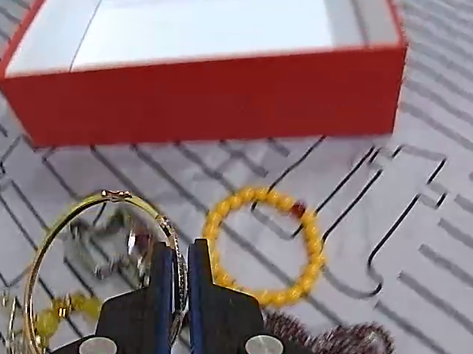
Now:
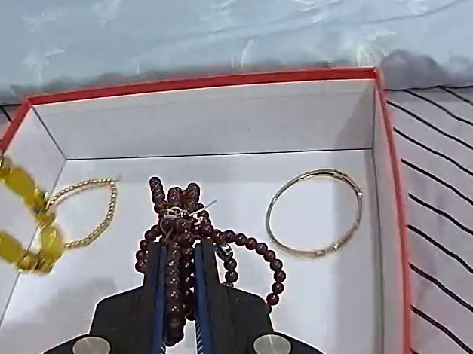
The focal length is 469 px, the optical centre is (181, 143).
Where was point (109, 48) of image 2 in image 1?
out of view
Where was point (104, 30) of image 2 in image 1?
out of view
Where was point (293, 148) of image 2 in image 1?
out of view
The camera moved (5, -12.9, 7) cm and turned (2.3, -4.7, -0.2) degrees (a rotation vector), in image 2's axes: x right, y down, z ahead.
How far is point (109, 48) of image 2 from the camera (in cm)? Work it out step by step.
In image 1: out of view, so can't triangulate
Depth ≈ 37.1 cm
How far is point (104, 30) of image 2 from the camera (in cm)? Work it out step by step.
In image 1: out of view, so can't triangulate
Depth ≈ 39.2 cm
